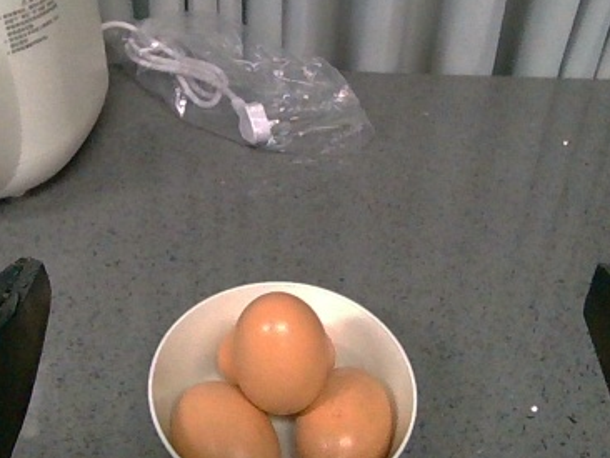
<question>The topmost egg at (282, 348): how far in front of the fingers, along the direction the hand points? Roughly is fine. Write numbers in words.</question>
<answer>Five inches</answer>
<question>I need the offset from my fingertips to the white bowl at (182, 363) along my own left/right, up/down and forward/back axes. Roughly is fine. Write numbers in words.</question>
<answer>Two inches left, seven inches down, six inches forward</answer>
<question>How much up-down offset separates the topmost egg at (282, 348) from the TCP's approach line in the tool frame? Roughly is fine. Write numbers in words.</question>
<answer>Six inches down</answer>
